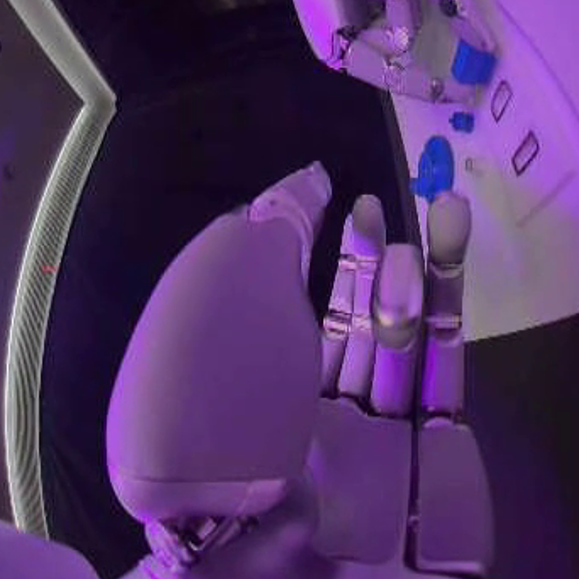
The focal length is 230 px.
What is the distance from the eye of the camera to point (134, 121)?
1046mm

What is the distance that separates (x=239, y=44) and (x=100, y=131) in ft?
3.713

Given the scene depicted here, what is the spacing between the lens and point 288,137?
725mm

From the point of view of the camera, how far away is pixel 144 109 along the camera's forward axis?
40.95 inches

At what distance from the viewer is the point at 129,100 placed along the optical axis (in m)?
1.138

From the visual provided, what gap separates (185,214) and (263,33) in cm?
90.2

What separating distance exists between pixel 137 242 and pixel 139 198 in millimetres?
189

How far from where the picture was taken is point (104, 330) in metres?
0.784

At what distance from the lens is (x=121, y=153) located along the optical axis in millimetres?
1007

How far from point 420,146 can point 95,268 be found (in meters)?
1.276

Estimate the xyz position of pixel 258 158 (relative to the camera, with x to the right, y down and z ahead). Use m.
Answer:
(-0.112, -0.370, 0.743)

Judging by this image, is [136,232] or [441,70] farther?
[136,232]

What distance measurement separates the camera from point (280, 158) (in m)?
0.717

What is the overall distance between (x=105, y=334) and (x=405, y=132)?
1137 millimetres

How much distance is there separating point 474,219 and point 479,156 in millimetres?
48

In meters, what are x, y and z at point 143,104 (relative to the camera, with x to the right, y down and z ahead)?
(-0.938, -0.914, 1.062)

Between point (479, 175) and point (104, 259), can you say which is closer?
point (479, 175)

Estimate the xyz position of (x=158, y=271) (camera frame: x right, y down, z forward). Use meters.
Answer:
(-0.485, -0.045, 0.759)

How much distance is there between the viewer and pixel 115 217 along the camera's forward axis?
895 mm

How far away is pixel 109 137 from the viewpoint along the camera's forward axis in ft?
3.624
